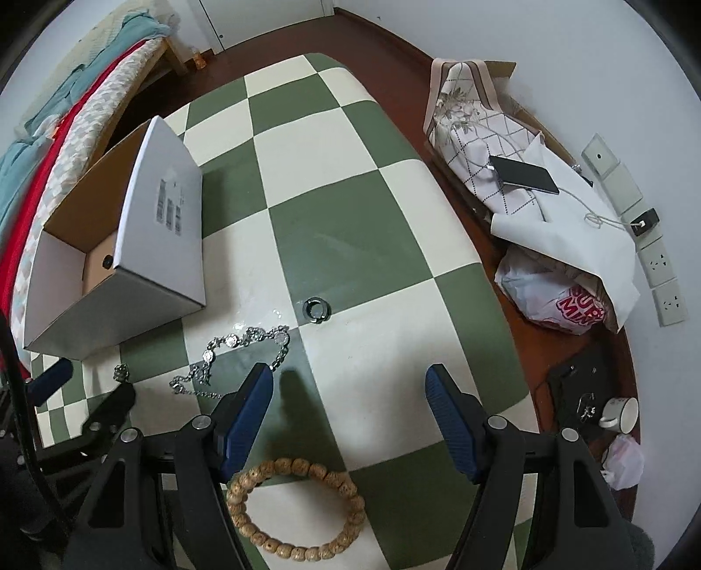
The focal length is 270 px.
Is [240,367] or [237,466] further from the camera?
[240,367]

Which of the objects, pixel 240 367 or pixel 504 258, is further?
pixel 504 258

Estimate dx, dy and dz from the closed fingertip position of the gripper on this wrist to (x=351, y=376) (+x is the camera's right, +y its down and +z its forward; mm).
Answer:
(0, 3, 2)

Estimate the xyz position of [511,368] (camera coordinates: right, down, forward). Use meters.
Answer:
(0.087, 0.038, 0.122)

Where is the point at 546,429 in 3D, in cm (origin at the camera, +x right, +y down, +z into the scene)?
(48.1, 31.9, 47.1)

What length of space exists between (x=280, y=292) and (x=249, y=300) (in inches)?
0.77

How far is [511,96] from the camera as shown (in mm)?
464

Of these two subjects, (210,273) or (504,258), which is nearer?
(210,273)

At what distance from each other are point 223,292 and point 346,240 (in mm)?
80

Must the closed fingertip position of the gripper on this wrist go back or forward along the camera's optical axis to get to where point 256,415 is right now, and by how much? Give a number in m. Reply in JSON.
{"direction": "back", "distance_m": 0.037}

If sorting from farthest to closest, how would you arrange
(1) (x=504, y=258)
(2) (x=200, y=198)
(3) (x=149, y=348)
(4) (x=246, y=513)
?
(1) (x=504, y=258) → (2) (x=200, y=198) → (3) (x=149, y=348) → (4) (x=246, y=513)

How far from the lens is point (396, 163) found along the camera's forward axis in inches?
6.38

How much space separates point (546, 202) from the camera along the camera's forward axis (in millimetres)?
389

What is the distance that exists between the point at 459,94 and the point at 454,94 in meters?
0.02

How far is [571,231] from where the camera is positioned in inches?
13.16

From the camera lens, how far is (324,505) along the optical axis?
0.374ft

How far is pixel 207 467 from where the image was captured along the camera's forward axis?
0.06m

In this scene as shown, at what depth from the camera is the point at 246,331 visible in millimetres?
143

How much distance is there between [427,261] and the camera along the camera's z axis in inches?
5.61

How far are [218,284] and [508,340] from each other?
172mm

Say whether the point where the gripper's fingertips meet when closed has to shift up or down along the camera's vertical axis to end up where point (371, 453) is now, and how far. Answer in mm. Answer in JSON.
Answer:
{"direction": "down", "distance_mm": 42}

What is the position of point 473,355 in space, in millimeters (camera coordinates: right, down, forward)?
(64, 30, 127)

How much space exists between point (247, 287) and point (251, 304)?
0.01 meters

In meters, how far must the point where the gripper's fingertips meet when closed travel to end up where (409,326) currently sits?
0.04

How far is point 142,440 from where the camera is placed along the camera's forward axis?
60 mm

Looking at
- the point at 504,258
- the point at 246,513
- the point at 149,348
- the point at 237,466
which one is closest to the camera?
the point at 237,466

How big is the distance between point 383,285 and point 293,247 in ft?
0.18
